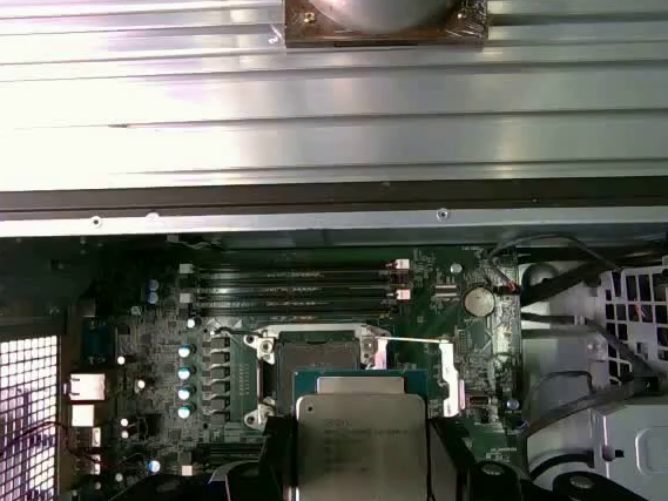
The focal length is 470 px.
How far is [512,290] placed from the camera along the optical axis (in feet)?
1.041

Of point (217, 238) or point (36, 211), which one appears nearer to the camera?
point (36, 211)

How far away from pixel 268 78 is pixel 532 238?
0.774 ft

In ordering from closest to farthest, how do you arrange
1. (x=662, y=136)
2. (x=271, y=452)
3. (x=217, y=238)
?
1. (x=271, y=452)
2. (x=217, y=238)
3. (x=662, y=136)

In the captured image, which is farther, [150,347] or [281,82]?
[281,82]

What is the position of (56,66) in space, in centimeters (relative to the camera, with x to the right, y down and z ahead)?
(-22.8, -15.2, 38.0)

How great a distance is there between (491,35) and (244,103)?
0.206m

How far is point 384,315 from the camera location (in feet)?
1.067

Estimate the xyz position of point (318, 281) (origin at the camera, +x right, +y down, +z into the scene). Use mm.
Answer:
(-11, 22, 328)

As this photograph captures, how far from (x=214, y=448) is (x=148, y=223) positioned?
199 millimetres

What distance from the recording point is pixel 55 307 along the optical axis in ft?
0.866

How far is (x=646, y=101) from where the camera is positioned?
0.363m

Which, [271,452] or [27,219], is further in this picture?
[27,219]

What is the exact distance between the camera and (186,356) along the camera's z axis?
12.55 inches

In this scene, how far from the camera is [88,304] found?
12.01 inches

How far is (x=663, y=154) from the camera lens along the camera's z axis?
357mm

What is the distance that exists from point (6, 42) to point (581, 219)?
450 mm

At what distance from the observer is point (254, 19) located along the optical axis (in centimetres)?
38.0

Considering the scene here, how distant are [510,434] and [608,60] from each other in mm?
300

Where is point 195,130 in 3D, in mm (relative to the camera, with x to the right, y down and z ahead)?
(-111, -96, 371)

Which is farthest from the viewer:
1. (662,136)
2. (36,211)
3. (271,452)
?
(662,136)

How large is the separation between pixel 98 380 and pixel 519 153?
0.343 metres

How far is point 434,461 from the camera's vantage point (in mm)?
140
